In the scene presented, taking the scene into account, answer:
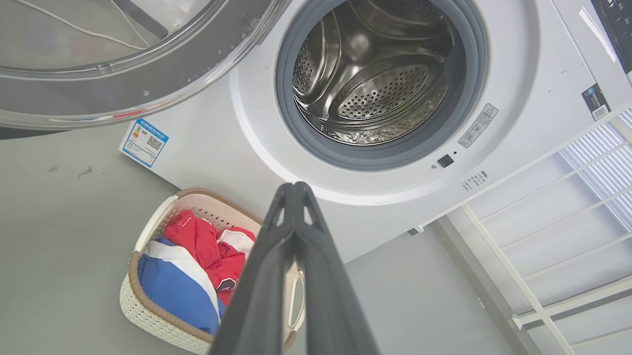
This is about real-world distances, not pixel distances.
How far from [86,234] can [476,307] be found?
1773 mm

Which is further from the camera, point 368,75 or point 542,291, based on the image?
point 542,291

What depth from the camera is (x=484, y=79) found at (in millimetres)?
429

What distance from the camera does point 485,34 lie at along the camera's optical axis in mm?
390

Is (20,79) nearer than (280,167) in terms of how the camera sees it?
Yes

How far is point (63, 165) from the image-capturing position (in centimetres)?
48.1

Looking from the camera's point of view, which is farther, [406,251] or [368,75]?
[406,251]

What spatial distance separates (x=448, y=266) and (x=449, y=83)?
1397 millimetres

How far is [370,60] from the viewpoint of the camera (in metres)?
0.771

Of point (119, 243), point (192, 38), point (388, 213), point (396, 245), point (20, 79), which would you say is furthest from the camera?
point (396, 245)

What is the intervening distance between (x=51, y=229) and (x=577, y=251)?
2.259 m

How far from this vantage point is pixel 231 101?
1.505ft

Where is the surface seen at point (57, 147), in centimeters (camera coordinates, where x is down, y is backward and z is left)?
(-5.9, -49.1, 51.8)

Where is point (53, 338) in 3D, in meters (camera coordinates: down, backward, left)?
(0.233, -0.347, 0.377)

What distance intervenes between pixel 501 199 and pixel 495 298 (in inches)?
24.22

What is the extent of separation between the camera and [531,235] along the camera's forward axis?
1580mm

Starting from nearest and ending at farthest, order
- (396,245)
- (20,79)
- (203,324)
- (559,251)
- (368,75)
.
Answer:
(20,79) → (203,324) → (368,75) → (396,245) → (559,251)

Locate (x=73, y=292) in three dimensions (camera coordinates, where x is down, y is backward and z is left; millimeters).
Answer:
(183, -391, 383)

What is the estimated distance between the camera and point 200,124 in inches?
19.36

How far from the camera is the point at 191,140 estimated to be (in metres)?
0.517

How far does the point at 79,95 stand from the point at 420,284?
4.333ft

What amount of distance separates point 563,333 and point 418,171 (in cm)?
181.9

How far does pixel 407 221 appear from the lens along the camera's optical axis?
603 millimetres
